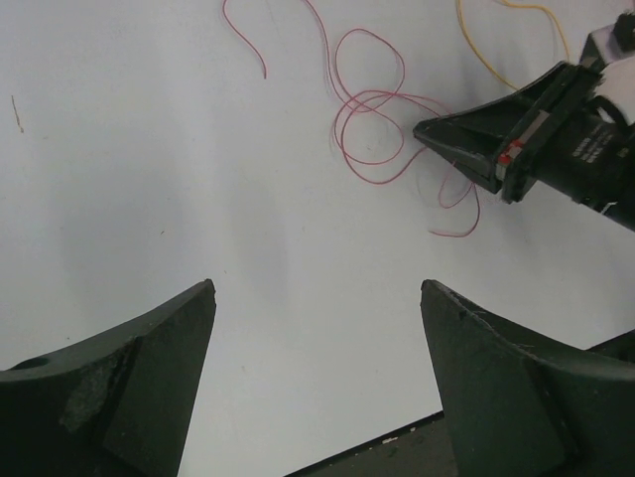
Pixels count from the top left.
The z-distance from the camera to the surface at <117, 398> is 78 mm.
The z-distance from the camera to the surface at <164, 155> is 296 mm.
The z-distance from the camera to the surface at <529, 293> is 409 mm.
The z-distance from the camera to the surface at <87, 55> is 281 mm.
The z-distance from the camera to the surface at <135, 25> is 291 mm.
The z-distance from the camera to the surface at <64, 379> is 63 mm.
